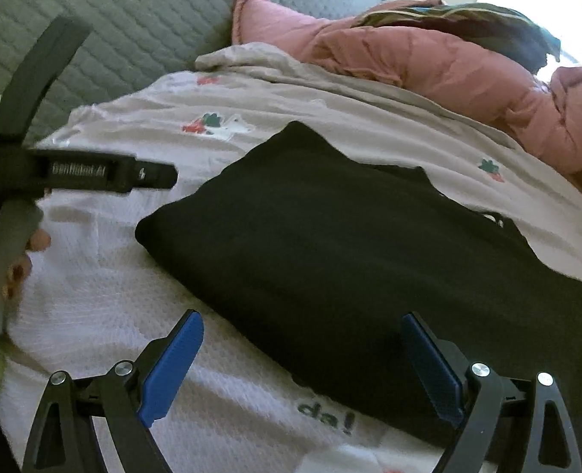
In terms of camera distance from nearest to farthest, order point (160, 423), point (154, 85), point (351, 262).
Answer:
point (160, 423)
point (351, 262)
point (154, 85)

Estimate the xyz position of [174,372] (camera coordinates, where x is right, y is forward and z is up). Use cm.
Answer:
(-4.3, 8.0, -4.9)

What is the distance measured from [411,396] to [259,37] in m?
0.760

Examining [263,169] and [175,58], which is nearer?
[263,169]

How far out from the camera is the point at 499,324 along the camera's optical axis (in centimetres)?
12.6

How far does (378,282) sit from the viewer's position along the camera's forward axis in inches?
5.65

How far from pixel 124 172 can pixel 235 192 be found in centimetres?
10.3

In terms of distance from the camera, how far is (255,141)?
0.306 metres

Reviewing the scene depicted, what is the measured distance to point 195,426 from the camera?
9.8 cm

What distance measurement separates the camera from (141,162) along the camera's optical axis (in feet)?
0.426

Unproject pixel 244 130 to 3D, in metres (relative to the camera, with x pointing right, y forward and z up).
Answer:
(-0.062, 0.325, 0.140)

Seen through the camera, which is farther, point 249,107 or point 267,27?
point 267,27

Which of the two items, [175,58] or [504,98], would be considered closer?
[504,98]

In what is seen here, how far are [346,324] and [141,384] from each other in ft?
0.318

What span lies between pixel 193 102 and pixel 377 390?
0.459 m

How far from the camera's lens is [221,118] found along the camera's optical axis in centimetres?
34.6

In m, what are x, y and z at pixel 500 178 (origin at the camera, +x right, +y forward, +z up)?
(0.313, 0.294, 0.090)

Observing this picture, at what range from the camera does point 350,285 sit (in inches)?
5.50

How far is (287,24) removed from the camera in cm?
55.6

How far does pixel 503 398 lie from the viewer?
0.046 meters

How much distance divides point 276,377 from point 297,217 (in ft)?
0.345

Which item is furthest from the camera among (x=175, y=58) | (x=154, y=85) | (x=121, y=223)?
(x=175, y=58)

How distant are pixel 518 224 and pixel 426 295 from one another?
0.216m
